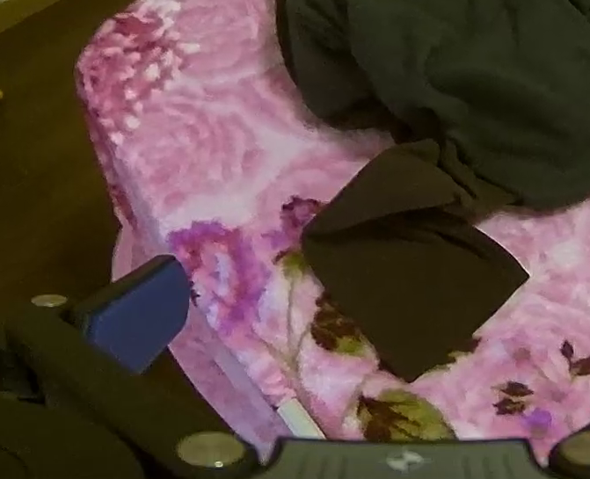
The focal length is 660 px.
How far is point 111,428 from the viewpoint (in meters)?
0.07

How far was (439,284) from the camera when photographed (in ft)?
1.52

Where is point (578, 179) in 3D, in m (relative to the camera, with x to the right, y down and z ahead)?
(0.216, -0.041, 0.470)

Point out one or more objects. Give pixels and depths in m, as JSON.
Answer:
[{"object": "crumpled black garment", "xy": [470, 54], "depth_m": 0.449}]

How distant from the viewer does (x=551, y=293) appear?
460 mm

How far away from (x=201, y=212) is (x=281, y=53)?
166mm

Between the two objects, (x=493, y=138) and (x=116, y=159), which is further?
(x=116, y=159)

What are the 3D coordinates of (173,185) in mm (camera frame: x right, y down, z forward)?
(-102, -43, 543)

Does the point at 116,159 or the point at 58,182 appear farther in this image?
the point at 58,182

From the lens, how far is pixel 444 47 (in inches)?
17.98

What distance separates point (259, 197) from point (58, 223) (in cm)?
84.8

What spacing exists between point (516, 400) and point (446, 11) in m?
0.30

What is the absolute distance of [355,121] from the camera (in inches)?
20.74

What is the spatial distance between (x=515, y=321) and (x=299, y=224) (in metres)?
0.18

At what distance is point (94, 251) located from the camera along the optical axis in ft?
3.97

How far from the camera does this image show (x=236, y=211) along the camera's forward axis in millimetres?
520

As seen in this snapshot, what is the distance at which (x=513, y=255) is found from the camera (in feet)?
1.52

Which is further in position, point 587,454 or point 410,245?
point 410,245
